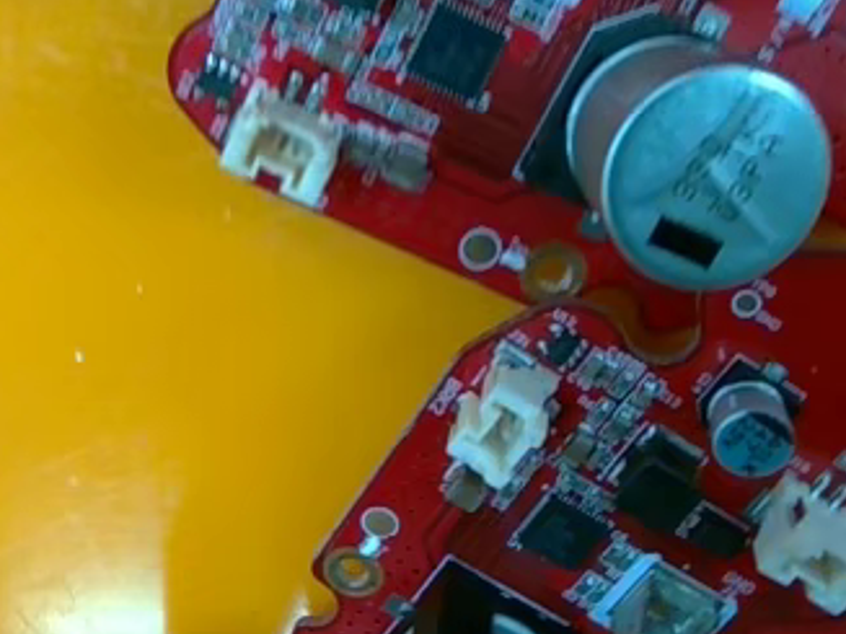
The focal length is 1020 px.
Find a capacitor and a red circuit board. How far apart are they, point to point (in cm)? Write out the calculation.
Capacitor: at (684, 161), depth ≈ 6.9 cm
Red circuit board: at (844, 345), depth ≈ 9.0 cm
Offset in the image plane ≈ 2.5 cm
Depth offset = 9.0 - 6.9 = 2.1 cm
Straight-line distance = √(offset in the image plane² + depth offset²) = √(2.5² + 2.1²) = 3.3 cm
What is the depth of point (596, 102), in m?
0.077
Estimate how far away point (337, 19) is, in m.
0.080
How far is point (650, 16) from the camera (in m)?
0.081
